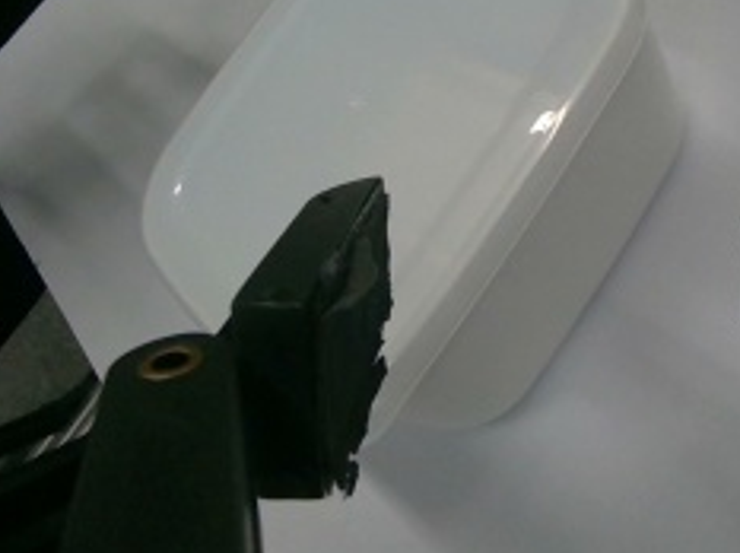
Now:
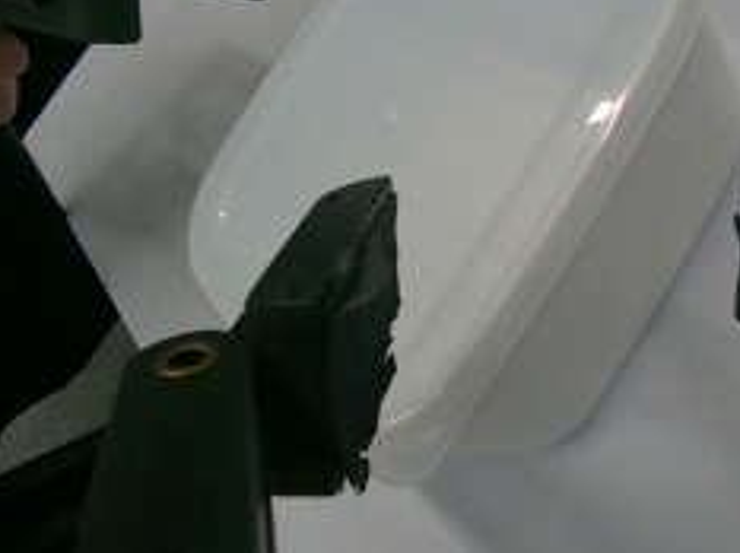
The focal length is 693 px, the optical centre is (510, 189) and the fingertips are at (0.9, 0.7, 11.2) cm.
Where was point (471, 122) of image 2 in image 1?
[428, 117]
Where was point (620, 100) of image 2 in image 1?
[567, 104]
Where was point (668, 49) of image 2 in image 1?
[613, 59]
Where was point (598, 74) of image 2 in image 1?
[547, 79]
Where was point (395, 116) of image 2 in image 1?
[355, 104]
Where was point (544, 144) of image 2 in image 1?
[494, 141]
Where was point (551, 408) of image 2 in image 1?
[491, 388]
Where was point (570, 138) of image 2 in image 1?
[518, 137]
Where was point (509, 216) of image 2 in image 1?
[461, 206]
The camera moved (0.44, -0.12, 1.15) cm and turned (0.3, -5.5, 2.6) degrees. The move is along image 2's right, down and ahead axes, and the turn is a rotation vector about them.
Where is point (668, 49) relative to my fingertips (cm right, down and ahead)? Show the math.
Same point in image 1: (613, 59)
Lens distortion: small
With the camera's turn undone = (613, 59) rotated by (-0.3, 5.5, -2.6) degrees = (676, 54)
Shift in x = 676 − 668 = 8 px, too small to triangulate
Depth by eye ≈ 12.3 cm
Right of the camera = (x − centre x) × depth / focal length = (668 − 510) × 12.3 / 693 = 2.8 cm
Down from the camera = (y − centre y) × depth / focal length = (49 − 189) × 12.3 / 693 = -2.5 cm
From the fingertips = (right, down, depth) − fingertips = (2.8, -2.5, 12.3) − (0.9, 0.7, 11.2) = (1.9, -3.2, 1.1) cm
Between the fingers? no
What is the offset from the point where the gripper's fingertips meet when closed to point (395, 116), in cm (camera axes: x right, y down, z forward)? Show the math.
Same point in image 1: (355, 104)
Lens distortion: small
With the camera's turn undone = (355, 104) rotated by (-0.3, 5.5, -2.6) degrees = (420, 115)
Shift in x = 420 − 395 = 25 px
Pixels from centre = 420 − 510 = -90 px
Depth = (focal length × move right − pixels from centre × move ahead) / shift = (693 × 0.44 − (-90) × 1.15) / 25 = (304.92 − (-103.5)) / 25 = 408.42 / 25 = 16.3 cm
Right of the camera = (x − centre x) × depth / focal length = (395 − 510) × 16.3 / 693 = -2.7 cm
Down from the camera = (y − centre y) × depth / focal length = (116 − 189) × 16.3 / 693 = -1.7 cm
From the fingertips = (right, down, depth) − fingertips = (-2.7, -1.7, 16.3) − (0.9, 0.7, 11.2) = (-3.6, -2.4, 5.1) cm
Between the fingers? no
